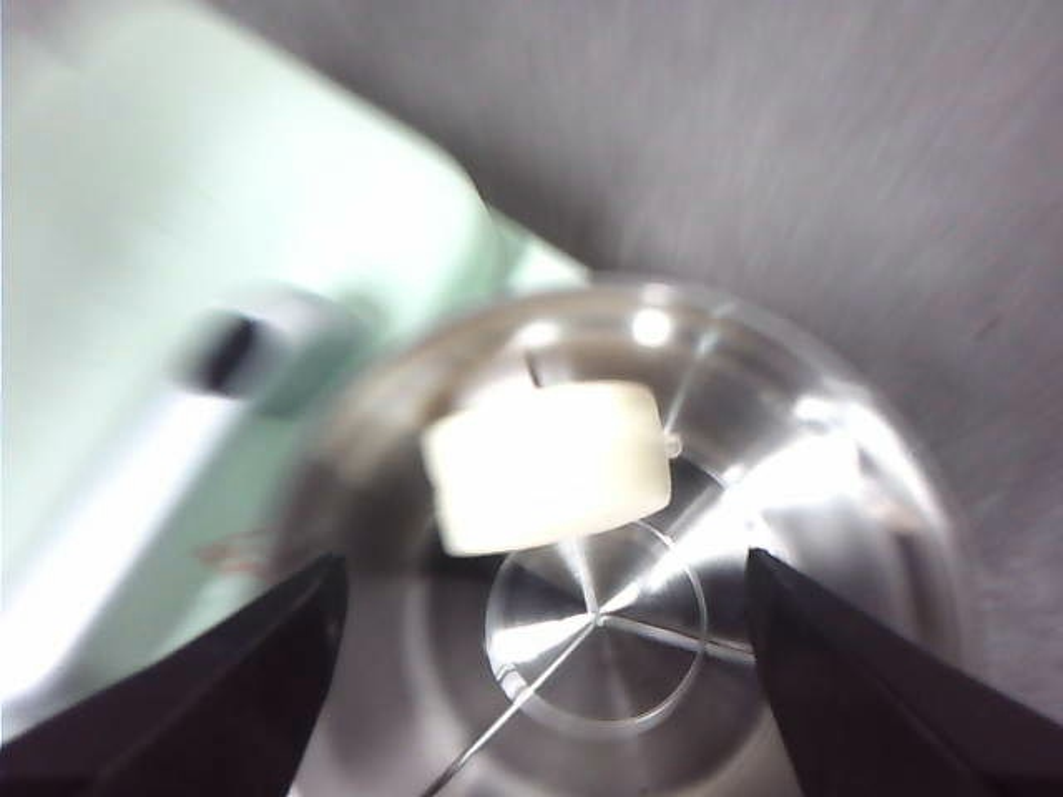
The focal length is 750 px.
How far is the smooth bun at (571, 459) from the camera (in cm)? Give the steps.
Physical size ≈ 5.6 cm
Endpoints: (435, 490), (665, 438)
Apparent size = sqrt((665 - 435)^2 + (490 - 438)^2) = 236 px
Distance = focal length * physical size / apparent size = 750 * 5.6 / 236 = 17.8 cm
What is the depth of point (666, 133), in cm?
31.9
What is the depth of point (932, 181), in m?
0.307
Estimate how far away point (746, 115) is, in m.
0.317
